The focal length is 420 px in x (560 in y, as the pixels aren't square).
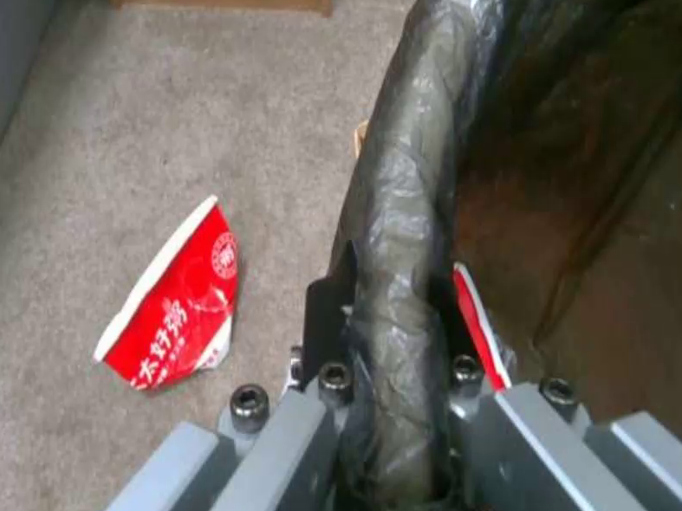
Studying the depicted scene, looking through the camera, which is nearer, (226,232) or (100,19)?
(226,232)

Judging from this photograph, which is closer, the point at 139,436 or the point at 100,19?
the point at 139,436

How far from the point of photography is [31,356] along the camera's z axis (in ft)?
1.425

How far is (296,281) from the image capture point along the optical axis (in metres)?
0.506

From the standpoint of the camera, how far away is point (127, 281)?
1.606ft

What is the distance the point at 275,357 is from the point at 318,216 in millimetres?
163

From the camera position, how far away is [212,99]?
658mm

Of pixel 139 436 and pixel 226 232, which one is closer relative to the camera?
pixel 139 436

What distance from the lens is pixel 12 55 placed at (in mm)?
606

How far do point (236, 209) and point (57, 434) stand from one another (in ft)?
0.904

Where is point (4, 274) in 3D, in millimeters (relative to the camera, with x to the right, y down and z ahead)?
(-398, 17, 479)

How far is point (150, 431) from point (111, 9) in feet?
2.046

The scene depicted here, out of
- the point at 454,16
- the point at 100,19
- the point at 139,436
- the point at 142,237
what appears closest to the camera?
the point at 454,16

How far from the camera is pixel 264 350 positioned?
0.461m

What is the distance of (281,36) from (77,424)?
561 millimetres

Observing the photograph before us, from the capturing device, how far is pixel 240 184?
57.6 cm

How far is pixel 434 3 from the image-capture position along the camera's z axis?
0.146 meters

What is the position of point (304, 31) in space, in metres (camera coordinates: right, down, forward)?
(-0.064, -0.295, 0.760)

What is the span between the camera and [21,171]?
0.558 m

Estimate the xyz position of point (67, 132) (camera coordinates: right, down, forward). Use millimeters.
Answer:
(-396, -133, 598)

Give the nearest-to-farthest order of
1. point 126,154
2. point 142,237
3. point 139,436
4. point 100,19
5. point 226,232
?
point 139,436
point 226,232
point 142,237
point 126,154
point 100,19

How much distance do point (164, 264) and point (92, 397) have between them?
0.132 meters

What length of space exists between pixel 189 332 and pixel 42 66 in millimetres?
492
